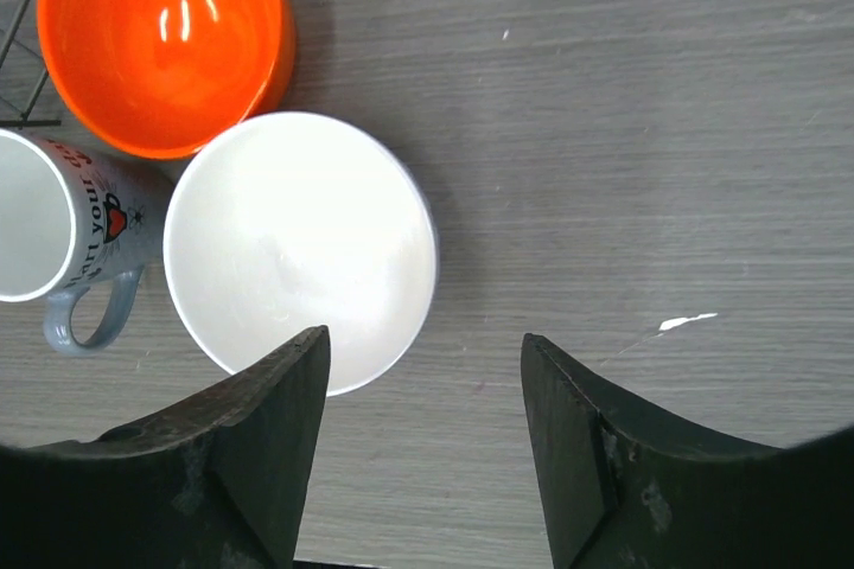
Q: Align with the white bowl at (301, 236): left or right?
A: Left.
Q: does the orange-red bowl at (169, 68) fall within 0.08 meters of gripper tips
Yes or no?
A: No.
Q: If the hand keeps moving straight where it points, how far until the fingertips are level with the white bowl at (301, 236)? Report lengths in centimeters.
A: ~8.4 centimeters.
